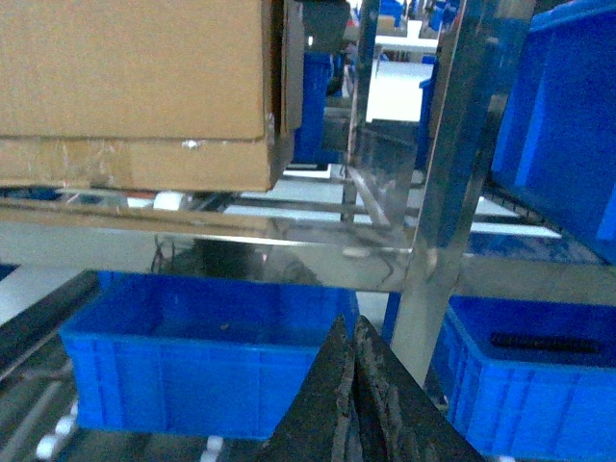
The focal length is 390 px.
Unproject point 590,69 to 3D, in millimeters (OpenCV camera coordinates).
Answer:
(213, -130, 296)

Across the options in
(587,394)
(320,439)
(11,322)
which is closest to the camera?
(320,439)

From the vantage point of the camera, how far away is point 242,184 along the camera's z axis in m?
0.338

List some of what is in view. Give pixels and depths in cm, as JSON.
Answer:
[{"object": "box", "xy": [135, 91], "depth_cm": 31.0}]

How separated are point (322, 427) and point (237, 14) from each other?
30.8cm

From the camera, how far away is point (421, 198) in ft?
0.857

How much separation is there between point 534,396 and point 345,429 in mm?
593

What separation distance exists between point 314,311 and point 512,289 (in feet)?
1.857

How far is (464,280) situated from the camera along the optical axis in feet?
0.928

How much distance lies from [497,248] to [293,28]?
0.891ft

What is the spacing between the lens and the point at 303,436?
0.200 feet

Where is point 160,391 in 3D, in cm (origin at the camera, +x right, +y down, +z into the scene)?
(-22.2, 22.2, 54.9)

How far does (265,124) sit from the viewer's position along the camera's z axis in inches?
12.71

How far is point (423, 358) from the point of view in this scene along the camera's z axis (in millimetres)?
317

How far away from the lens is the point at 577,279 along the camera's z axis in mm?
282

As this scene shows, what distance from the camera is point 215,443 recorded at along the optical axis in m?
0.557

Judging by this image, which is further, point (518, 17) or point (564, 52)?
point (564, 52)

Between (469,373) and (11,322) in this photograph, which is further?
(11,322)
